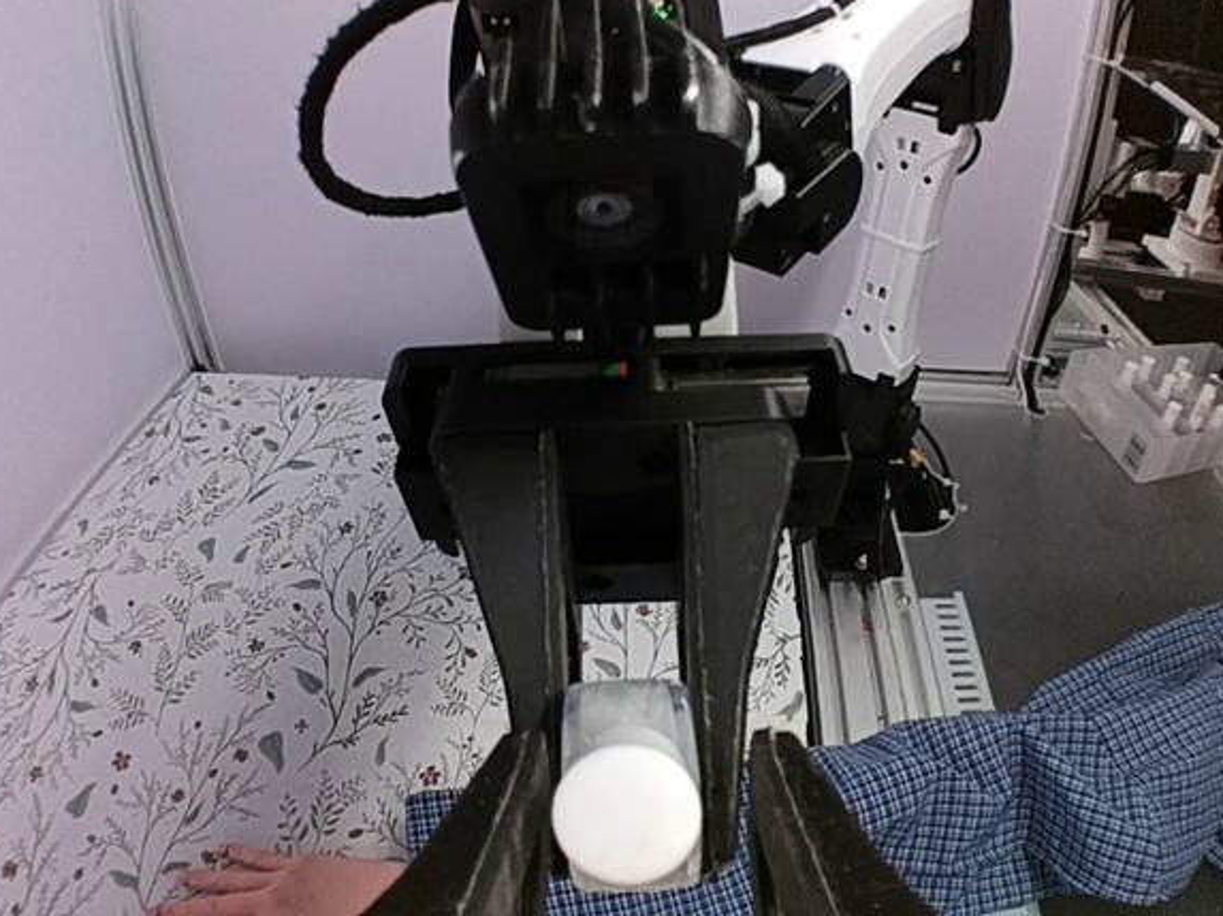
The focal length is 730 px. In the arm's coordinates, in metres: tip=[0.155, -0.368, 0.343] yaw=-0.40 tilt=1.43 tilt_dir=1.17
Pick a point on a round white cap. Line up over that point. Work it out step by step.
Round white cap: pixel (626, 803)
Going straight down, the gripper lands at: (649, 762)
Gap right in the picture ~ -0.002 m
Gap up in the picture ~ -0.007 m
Picture right, in the arm's axes = (cos(yaw), sin(yaw)) = (cos(-0.40), sin(-0.40)) = (0.921, -0.389)
Picture up, in the arm's axes = (-sin(yaw), cos(yaw)) = (0.389, 0.921)
Move = gap right * picture right + gap up * picture up = -0.002 * (0.921, -0.389) + (-0.007) * (0.389, 0.921) = (-0.005, -0.006) m
Target = tip + move = (0.155, -0.368) + (-0.005, -0.006) = (0.150, -0.374) m
Distance to move = sqrt((-0.005)**2 + (-0.006)**2) = 0.008 m
Lined up already (within 0.02 m)? 0.008 < 0.02, so yes
